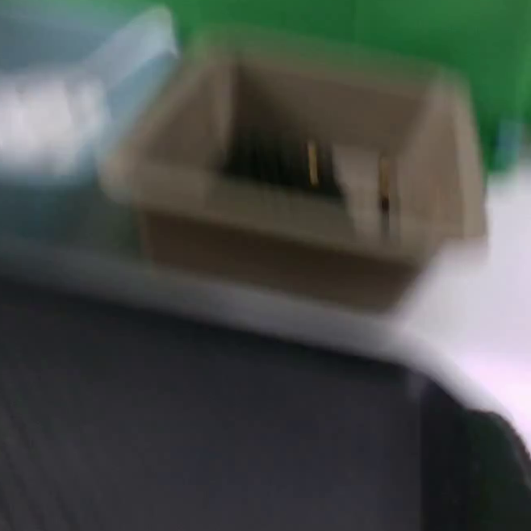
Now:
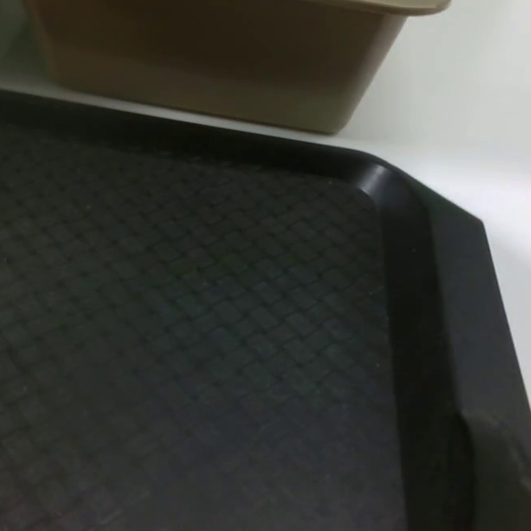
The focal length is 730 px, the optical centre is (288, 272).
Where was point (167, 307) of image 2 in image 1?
[220, 476]
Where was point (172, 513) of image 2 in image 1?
out of view
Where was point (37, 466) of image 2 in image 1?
out of view
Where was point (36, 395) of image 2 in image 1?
out of view
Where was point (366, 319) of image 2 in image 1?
[392, 506]
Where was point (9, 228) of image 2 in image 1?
[98, 388]
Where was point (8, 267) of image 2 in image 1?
[94, 425]
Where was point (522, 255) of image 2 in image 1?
out of view
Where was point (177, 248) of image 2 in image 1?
[235, 419]
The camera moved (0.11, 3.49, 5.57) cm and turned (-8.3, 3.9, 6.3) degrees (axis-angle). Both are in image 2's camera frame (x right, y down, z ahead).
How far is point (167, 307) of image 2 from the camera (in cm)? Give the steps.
Match in image 1: (220, 476)
Lens distortion: small
Without the rotation = (220, 476) rotated by (8.3, -3.9, -6.3) degrees = (189, 376)
Shift in y = 376 - 307 = 69 px
Pixels from centre = 376 - 272 = 104 px
Depth = (focal length · move down - pixels from centre · move ahead) / shift = (730 · 3.49 - 104 · 5.57) / 69 = (2547.7 - 579.28) / 69 = 1968.42 / 69 = 28.5 cm
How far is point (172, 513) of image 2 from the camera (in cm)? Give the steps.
Match in image 1: out of view, so can't triangulate
Depth ≈ 22.7 cm
